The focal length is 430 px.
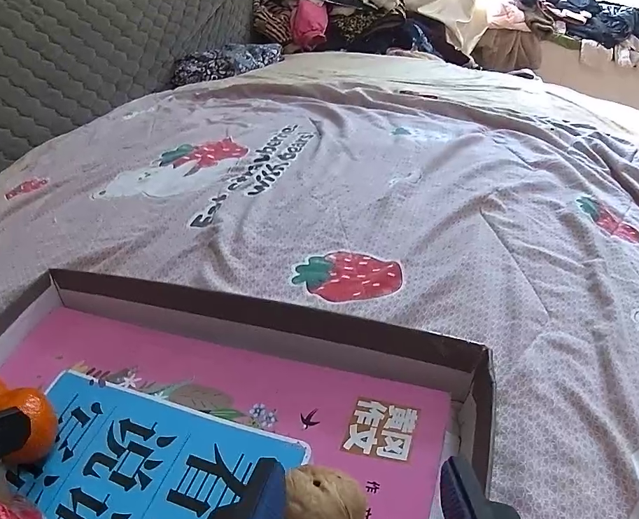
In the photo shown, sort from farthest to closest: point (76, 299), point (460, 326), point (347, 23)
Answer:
point (347, 23) > point (76, 299) > point (460, 326)

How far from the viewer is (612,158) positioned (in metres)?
0.474

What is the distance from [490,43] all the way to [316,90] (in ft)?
6.164

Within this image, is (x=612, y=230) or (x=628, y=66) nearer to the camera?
(x=612, y=230)

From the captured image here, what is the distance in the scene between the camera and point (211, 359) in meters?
0.228

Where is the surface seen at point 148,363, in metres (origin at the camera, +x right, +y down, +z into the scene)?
(-0.100, 0.055, 0.229)

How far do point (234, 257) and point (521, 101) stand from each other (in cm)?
84.9

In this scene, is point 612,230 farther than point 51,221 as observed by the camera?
No

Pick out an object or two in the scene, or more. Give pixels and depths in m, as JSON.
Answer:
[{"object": "walnut", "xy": [323, 513], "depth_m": 0.127}]

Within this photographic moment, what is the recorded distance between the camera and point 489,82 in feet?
3.441

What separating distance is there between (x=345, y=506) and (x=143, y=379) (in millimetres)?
140

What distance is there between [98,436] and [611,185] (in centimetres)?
55.0

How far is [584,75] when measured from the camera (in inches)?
80.66

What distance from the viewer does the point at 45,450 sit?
0.169 meters

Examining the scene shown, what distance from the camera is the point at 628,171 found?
1.432 feet

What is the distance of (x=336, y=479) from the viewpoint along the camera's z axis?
13.8cm

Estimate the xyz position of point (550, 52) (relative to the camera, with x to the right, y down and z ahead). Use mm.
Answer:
(1273, -1310, 2068)

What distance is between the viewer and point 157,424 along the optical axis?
0.630 feet
